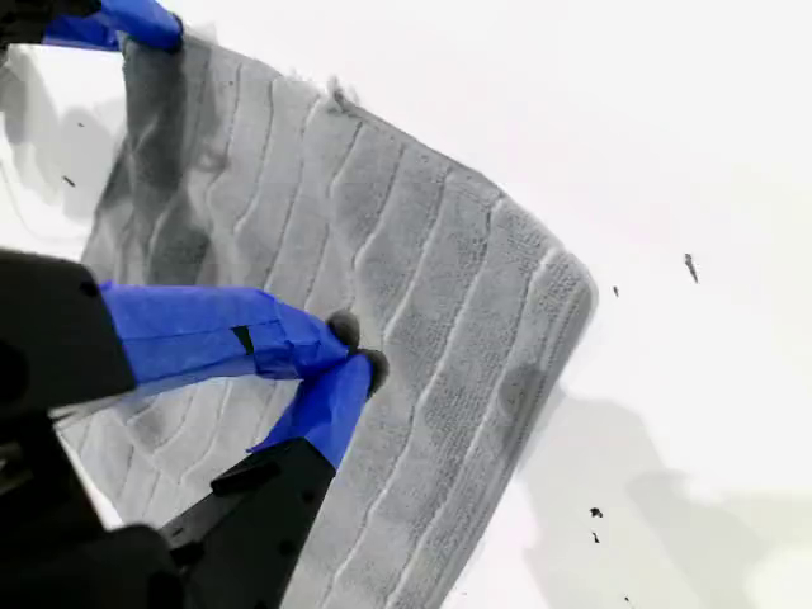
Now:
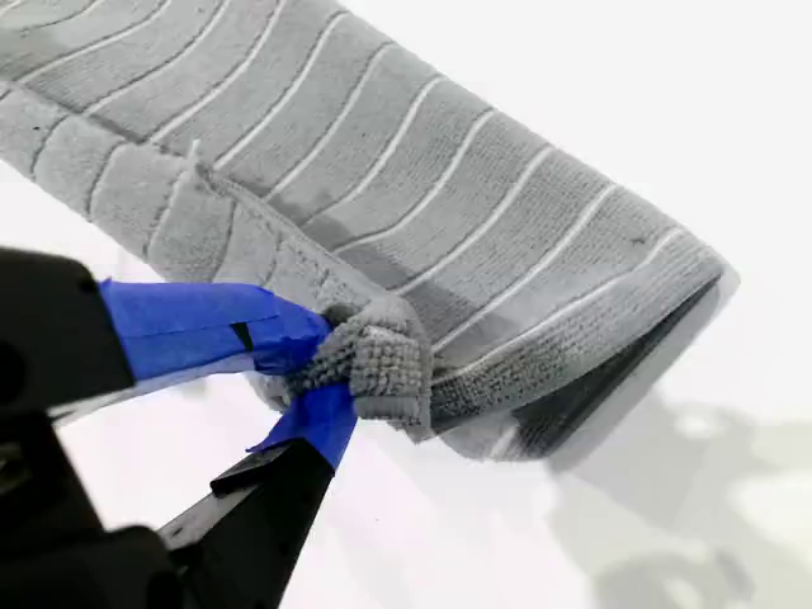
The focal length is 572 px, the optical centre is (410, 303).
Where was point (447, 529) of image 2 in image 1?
out of view
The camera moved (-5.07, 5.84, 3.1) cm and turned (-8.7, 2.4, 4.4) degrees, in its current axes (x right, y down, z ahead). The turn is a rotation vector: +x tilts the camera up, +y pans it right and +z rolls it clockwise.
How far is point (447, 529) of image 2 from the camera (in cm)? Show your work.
In image 1: out of view, so can't triangulate
Depth: about 22.7 cm
